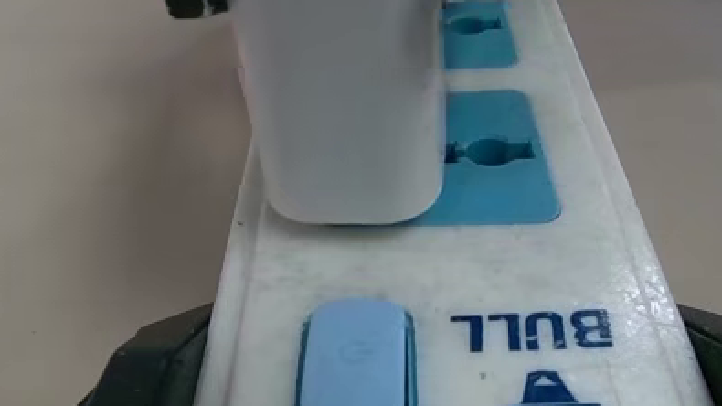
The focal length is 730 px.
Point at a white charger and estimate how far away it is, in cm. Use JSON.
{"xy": [328, 35], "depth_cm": 7.4}
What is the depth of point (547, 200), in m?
0.10
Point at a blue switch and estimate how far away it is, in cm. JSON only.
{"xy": [357, 375], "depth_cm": 7.5}
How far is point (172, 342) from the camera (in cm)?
8.3
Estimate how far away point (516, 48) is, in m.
0.13
